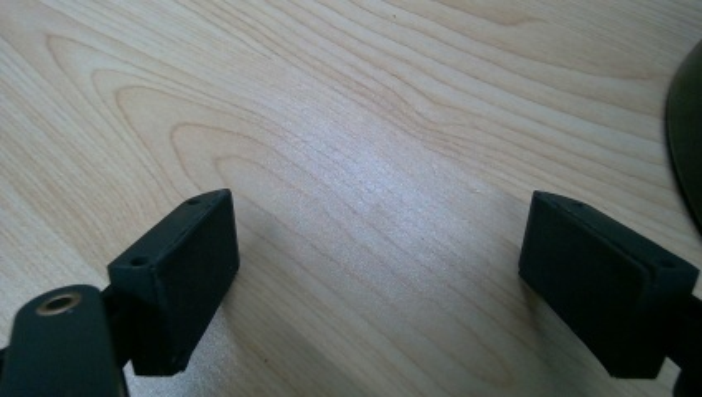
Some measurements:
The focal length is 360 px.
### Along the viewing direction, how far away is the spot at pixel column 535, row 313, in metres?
0.097 metres.

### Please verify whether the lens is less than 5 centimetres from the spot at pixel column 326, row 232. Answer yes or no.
No.

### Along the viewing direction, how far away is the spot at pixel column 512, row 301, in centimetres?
9.8 centimetres.

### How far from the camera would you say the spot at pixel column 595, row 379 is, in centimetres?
9.0 centimetres.

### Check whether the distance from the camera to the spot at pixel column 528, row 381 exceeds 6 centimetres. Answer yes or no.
Yes.

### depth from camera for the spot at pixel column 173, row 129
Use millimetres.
123 millimetres.

